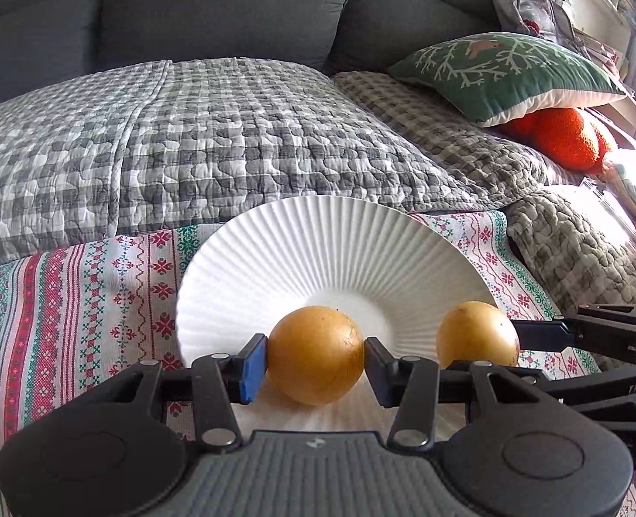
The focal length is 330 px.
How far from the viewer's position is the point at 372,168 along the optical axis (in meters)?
0.31

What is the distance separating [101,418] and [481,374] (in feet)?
0.35

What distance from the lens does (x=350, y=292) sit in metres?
0.24

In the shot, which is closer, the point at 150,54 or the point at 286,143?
the point at 286,143

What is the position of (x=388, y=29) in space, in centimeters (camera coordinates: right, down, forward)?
(17.2, -55.8, 63.6)

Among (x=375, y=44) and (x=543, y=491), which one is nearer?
(x=543, y=491)

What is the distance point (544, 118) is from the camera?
42.3cm

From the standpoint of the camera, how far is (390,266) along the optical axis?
0.822 ft

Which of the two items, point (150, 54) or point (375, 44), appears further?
point (375, 44)

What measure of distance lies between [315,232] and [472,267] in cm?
12.6

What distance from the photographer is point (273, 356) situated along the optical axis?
0.15 metres

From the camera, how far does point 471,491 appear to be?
0.04 meters

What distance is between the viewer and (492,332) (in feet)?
0.48

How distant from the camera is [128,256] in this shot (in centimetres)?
22.5

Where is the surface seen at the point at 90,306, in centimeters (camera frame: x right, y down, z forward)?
(-16.6, 3.4, 19.3)

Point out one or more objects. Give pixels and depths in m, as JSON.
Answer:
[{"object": "checked quilt", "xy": [194, 144], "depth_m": 0.276}, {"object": "white ribbed plate", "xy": [325, 249], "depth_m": 0.252}, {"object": "yellow-orange round fruit", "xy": [317, 353], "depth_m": 0.139}, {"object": "grey sofa", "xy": [238, 17], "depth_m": 0.537}, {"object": "green cushion", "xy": [509, 74], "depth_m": 0.368}]

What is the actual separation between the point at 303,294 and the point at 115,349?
137 millimetres

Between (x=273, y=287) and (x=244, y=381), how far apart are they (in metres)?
0.12
